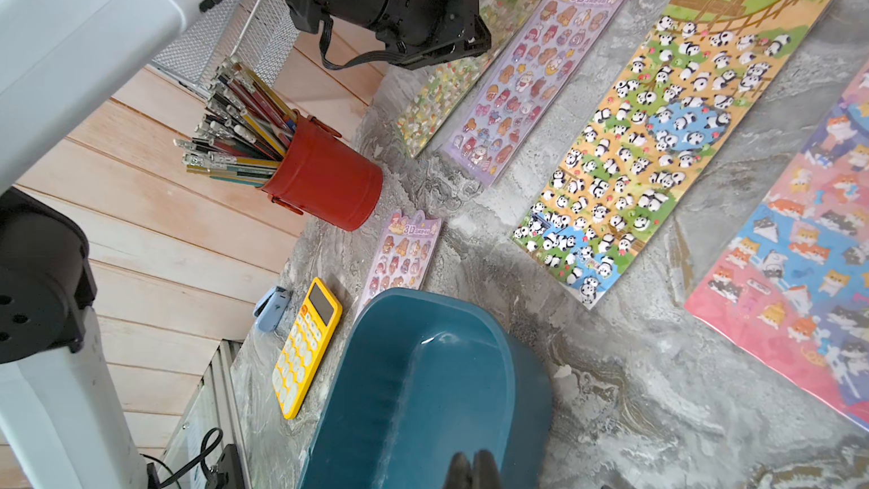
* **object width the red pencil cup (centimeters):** 11.3
